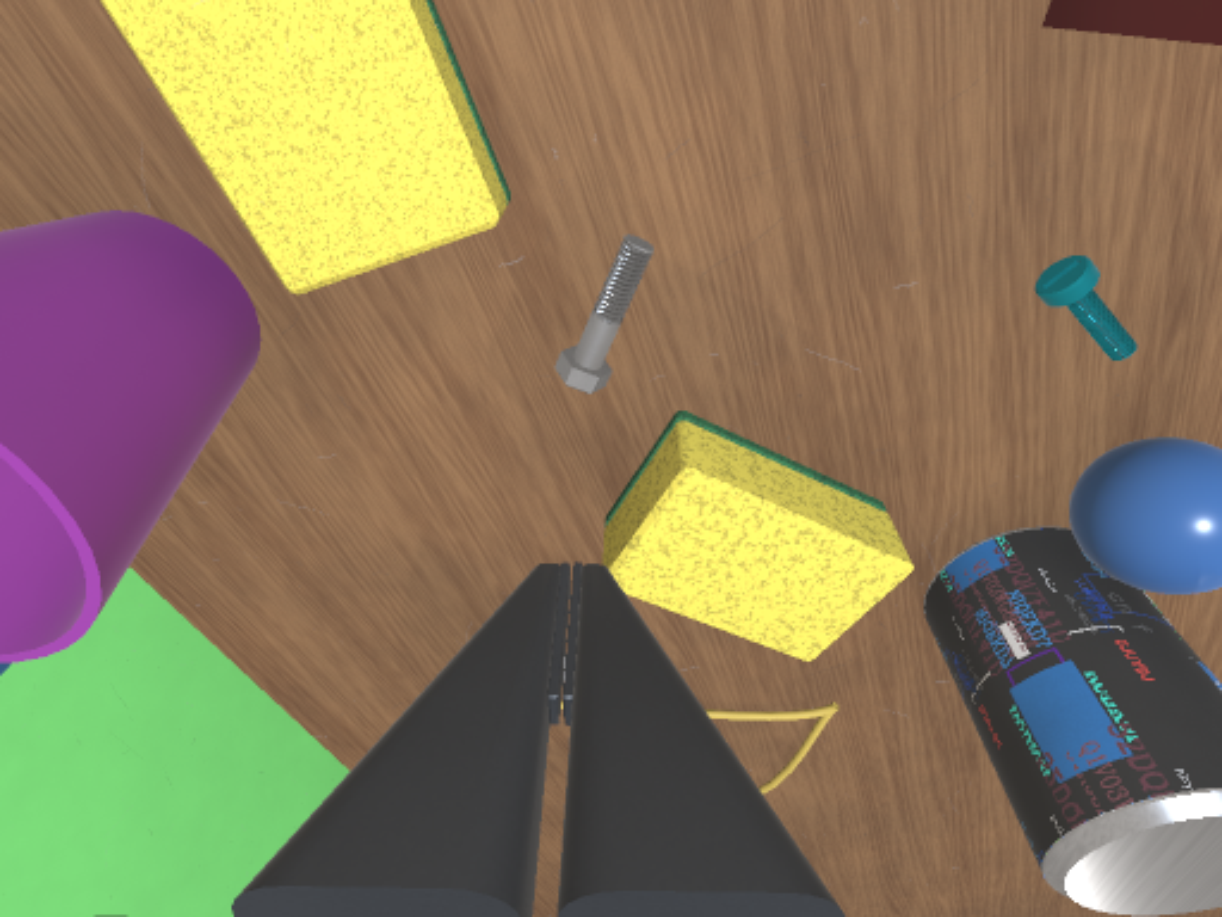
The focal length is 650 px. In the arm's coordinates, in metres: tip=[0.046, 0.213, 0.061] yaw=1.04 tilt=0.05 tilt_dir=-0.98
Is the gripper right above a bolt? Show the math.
Bolt: at (605, 321)
Going straight down, the gripper lands at: (597, 340)
Offset right in the picture ≈ 0.002 m
Offset up in the picture ≈ 0.006 m
Picture right, in the arm's axes = (cos(yaw), sin(yaw)) = (cos(1.04), sin(1.04)) = (0.506, 0.862)
Picture up, in the arm's axes = (-sin(yaw), cos(yaw)) = (-0.862, 0.506)
Move = offset right * picture right + offset up * picture up = 0.002 * (0.506, 0.862) + 0.006 * (-0.862, 0.506) = (-0.004, 0.005) m
Goal = tip + move = (0.046, 0.213) + (-0.004, 0.005) = (0.042, 0.218) m
Length of the move = sqrt((-0.004)^2 + 0.005^2) = 0.006 m
Lined up (within 0.02 m)? 0.006 < 0.02, so yes
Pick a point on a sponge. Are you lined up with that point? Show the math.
Sponge: at (750, 540)
Going straight down, the gripper lands at: (597, 340)
Offset right in the picture ≈ 0.052 m
Offset up in the picture ≈ -0.060 m
Picture right, in the arm's axes = (cos(yaw), sin(yaw)) = (cos(1.04), sin(1.04)) = (0.506, 0.862)
Picture up, in the arm's axes = (-sin(yaw), cos(yaw)) = (-0.862, 0.506)
Move = offset right * picture right + offset up * picture up = 0.052 * (0.506, 0.862) + (-0.060) * (-0.862, 0.506) = (0.078, 0.014) m
Goal = tip + move = (0.046, 0.213) + (0.078, 0.014) = (0.124, 0.227) m
Length of the move = sqrt(0.078^2 + 0.014^2) = 0.079 m
Lined up (within 0.02 m)? 0.079 >= 0.02, so no
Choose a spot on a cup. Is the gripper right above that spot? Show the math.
Cup: at (103, 404)
Going straight down, the gripper lands at: (597, 340)
Offset right in the picture ≈ -0.104 m
Offset up in the picture ≈ 0.014 m, after correcting for the viewing angle (in raw pixels, the point is below the landing spot)
Picture right, in the arm's axes = (cos(yaw), sin(yaw)) = (cos(1.04), sin(1.04)) = (0.506, 0.862)
Picture up, in the arm's axes = (-sin(yaw), cos(yaw)) = (-0.862, 0.506)
Move = offset right * picture right + offset up * picture up = -0.104 * (0.506, 0.862) + 0.014 * (-0.862, 0.506) = (-0.065, -0.083) m
Goal = tip + move = (0.046, 0.213) + (-0.065, -0.083) = (-0.019, 0.130) m
Length of the move = sqrt((-0.065)^2 + (-0.083)^2) = 0.105 m
Lined up (within 0.02 m)? 0.105 >= 0.02, so no
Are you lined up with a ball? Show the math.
Ball: at (1153, 514)
Going straight down, the gripper lands at: (597, 340)
Offset right in the picture ≈ 0.172 m
Offset up in the picture ≈ -0.040 m
Picture right, in the arm's axes = (cos(yaw), sin(yaw)) = (cos(1.04), sin(1.04)) = (0.506, 0.862)
Picture up, in the arm's axes = (-sin(yaw), cos(yaw)) = (-0.862, 0.506)
Move = offset right * picture right + offset up * picture up = 0.172 * (0.506, 0.862) + (-0.040) * (-0.862, 0.506) = (0.122, 0.128) m
Goal = tip + move = (0.046, 0.213) + (0.122, 0.128) = (0.168, 0.341) m
Length of the move = sqrt(0.122^2 + 0.128^2) = 0.177 m
Lined up (within 0.02 m)? 0.177 >= 0.02, so no
